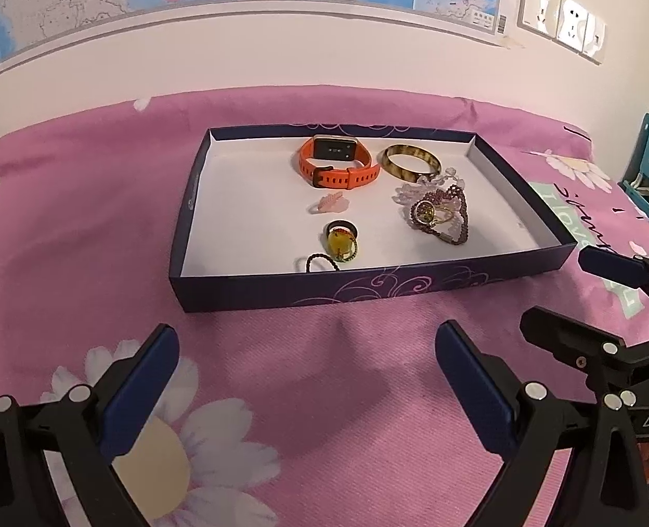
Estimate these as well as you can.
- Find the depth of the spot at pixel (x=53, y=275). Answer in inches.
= 6.8
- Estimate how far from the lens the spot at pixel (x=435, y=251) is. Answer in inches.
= 8.9
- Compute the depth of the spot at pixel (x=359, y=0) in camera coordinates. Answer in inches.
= 10.8
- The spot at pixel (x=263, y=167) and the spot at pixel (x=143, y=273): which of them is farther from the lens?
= spot at pixel (x=263, y=167)
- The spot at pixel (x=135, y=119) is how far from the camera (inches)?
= 11.9
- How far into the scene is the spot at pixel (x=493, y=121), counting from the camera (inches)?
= 15.6
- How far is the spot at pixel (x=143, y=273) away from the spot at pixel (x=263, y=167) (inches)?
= 5.8
